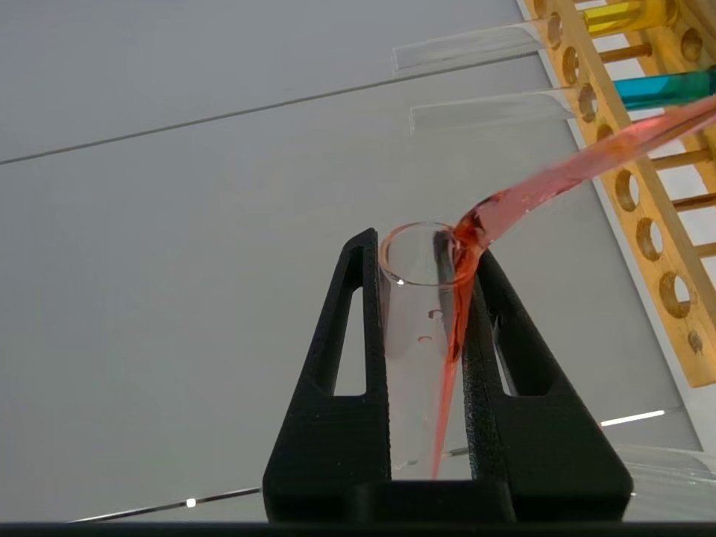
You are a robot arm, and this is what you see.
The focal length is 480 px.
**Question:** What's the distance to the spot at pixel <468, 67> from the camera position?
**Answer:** about 53.6 cm

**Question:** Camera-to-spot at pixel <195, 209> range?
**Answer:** about 51.8 cm

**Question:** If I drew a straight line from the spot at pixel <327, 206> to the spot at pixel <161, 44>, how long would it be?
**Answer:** about 32.1 cm

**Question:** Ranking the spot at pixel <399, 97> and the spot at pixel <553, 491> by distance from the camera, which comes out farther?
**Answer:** the spot at pixel <399, 97>

